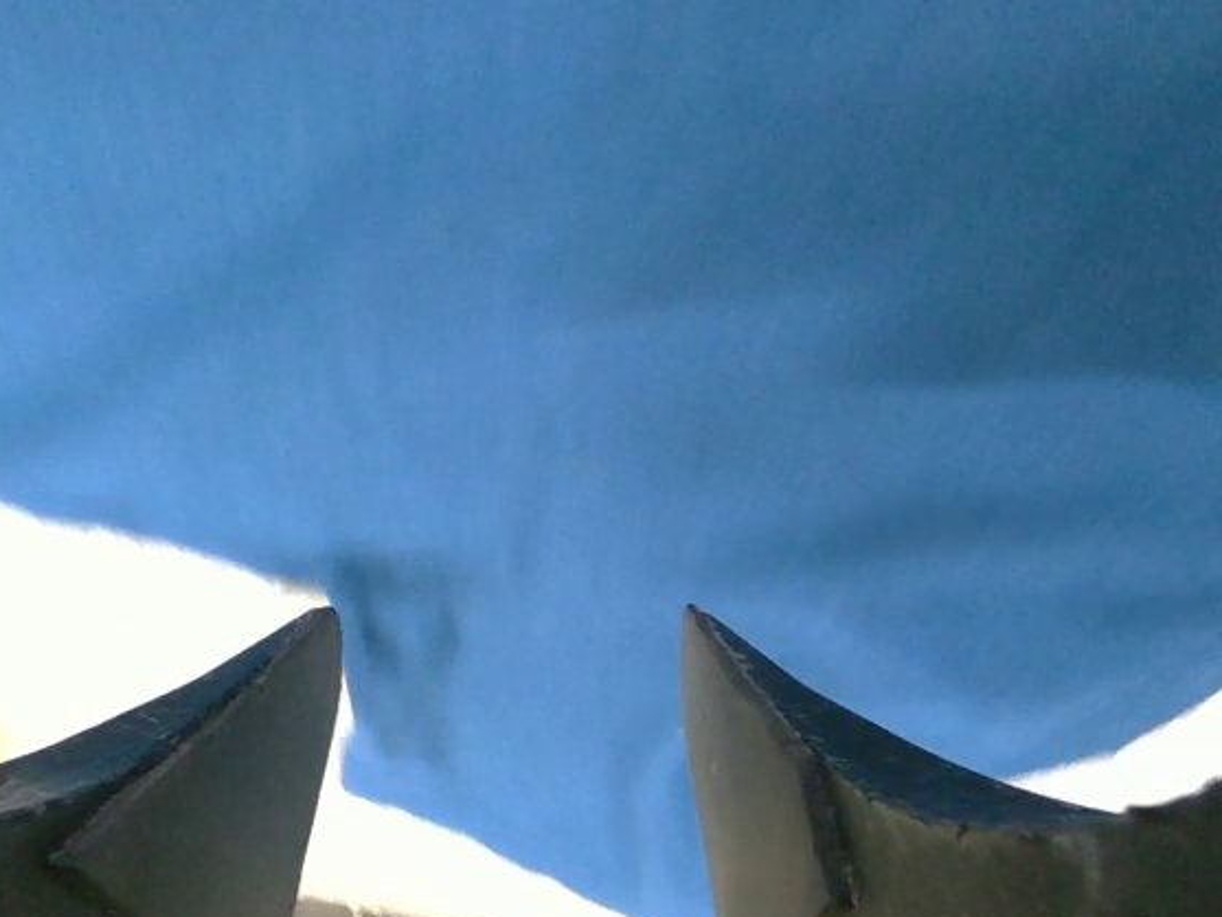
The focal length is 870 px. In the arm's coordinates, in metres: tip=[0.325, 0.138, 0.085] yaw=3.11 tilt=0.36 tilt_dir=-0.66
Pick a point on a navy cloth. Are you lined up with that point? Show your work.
Navy cloth: pixel (536, 327)
Where the gripper would land: (607, 419)
Offset right in the image ≈ -0.018 m
Offset up in the image ≈ 0.021 m
Image right, in the arm's axes = (cos(yaw), sin(yaw)) = (cos(3.11), sin(3.11)) = (-1.000, 0.032)
Image up, in the arm's axes = (-sin(yaw), cos(yaw)) = (-0.032, -1.000)
Move = offset right * image right + offset up * image up = -0.018 * (-1.000, 0.032) + 0.021 * (-0.032, -1.000) = (0.017, -0.022) m
New position = tip + move = (0.325, 0.138) + (0.017, -0.022) = (0.342, 0.116) m
Length of the move = sqrt(0.017^2 + (-0.022)^2) = 0.028 m
Lined up (within 0.02 m)? 0.028 >= 0.02, so no
